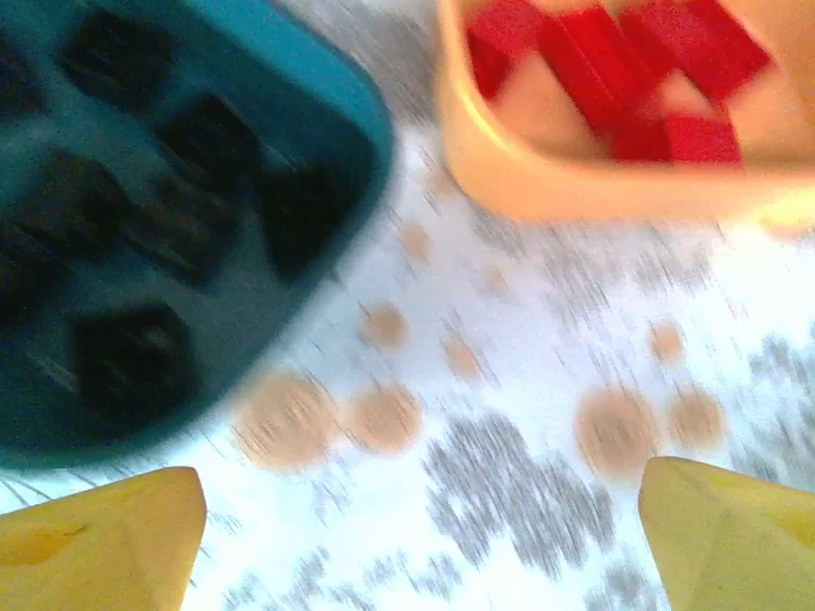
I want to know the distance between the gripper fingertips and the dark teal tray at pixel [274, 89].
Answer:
It measures 17.7 centimeters.
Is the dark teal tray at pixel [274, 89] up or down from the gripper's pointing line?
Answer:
It's up in the gripper's frame.
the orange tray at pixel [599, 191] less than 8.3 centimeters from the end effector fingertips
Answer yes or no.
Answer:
No.
